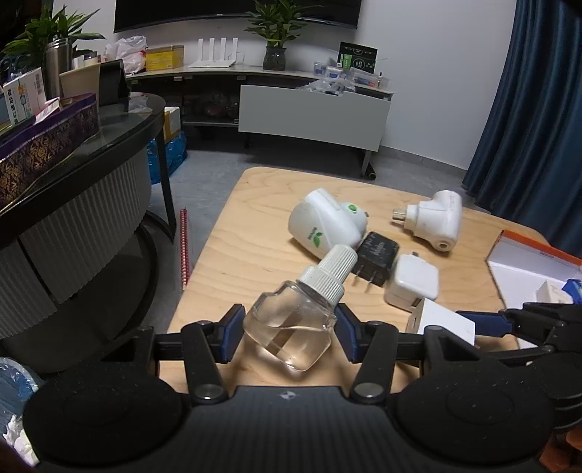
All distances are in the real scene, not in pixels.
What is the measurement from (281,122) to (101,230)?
85.3cm

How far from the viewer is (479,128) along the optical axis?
1304 millimetres

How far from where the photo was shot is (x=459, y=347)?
0.077 metres

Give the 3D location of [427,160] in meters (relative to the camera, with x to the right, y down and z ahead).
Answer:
(0.886, -0.574, 1.526)

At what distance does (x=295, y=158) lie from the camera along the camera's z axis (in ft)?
4.334

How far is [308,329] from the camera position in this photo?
13.0cm

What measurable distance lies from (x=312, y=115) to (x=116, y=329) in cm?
98.7

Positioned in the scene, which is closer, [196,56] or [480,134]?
[196,56]

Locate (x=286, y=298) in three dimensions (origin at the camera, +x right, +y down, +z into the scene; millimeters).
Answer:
(-2, 25, 137)

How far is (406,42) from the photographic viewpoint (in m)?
1.050

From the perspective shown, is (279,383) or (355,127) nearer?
(279,383)

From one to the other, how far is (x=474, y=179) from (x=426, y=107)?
51.1 cm

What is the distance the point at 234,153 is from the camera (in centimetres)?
128.9

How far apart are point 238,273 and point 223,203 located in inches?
31.15

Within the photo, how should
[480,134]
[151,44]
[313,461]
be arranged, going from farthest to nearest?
[480,134]
[151,44]
[313,461]

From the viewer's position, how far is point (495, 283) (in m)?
0.249

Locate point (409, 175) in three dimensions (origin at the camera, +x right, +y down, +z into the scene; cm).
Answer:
(68.2, -42.0, 140.5)

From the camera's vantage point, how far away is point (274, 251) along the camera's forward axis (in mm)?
248

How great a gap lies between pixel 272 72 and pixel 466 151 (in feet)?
4.336

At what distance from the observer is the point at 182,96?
104.8 centimetres

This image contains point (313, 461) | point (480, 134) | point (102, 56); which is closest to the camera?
point (313, 461)

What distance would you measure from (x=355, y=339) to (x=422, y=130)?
5.588ft

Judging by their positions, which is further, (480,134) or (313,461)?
(480,134)
